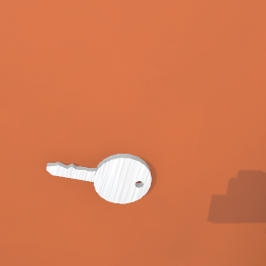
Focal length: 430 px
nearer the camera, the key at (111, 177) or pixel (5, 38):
pixel (5, 38)
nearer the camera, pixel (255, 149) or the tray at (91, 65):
tray at (91, 65)
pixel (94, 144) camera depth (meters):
0.192
